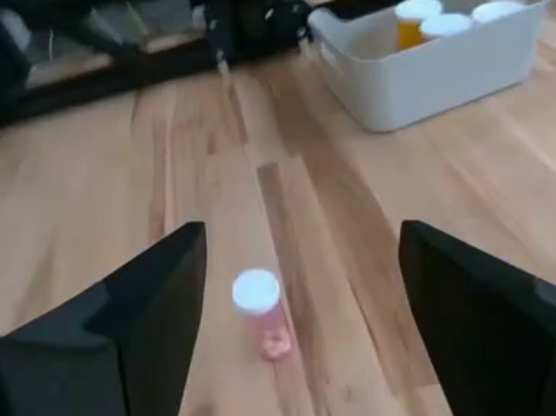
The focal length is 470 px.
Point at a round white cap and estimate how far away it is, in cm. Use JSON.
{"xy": [257, 288], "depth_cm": 25.7}
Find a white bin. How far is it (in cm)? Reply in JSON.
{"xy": [394, 87], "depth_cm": 39.6}
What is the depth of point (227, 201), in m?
0.41
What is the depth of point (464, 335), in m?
0.08
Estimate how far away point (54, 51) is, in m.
0.71
